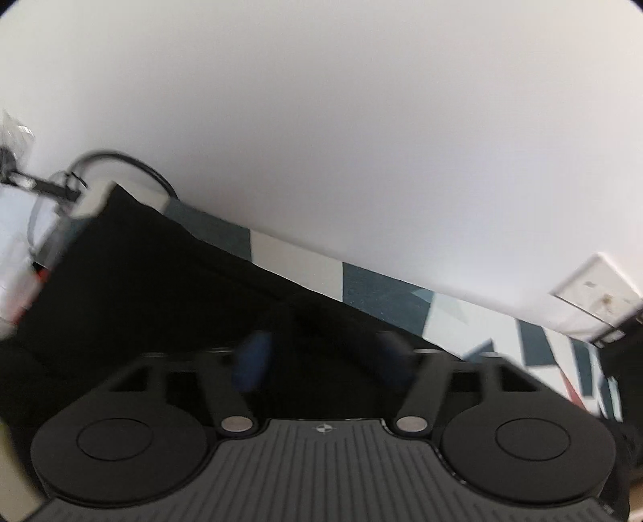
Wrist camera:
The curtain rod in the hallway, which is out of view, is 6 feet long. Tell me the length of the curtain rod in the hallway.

The curtain rod in the hallway is 6 feet long.

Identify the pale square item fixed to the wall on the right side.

It looks like a white wall plate, probably a power socket or switch.

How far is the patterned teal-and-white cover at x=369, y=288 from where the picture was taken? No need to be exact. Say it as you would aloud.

Twenty-eight centimetres

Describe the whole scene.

A dark gripper is seen along the bottom of the view, in front of a large piece of black fabric. The fabric lies over a surface with a teal-and-white geometric pattern, set against a plain white wall. A black cable is at the left and a pale wall plate is at the right.

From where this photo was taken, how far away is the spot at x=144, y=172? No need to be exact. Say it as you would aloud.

Twenty-four centimetres

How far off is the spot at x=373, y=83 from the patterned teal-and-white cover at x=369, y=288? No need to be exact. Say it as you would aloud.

Eighteen centimetres

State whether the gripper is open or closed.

The gripper is open, with its two sides spread apart.

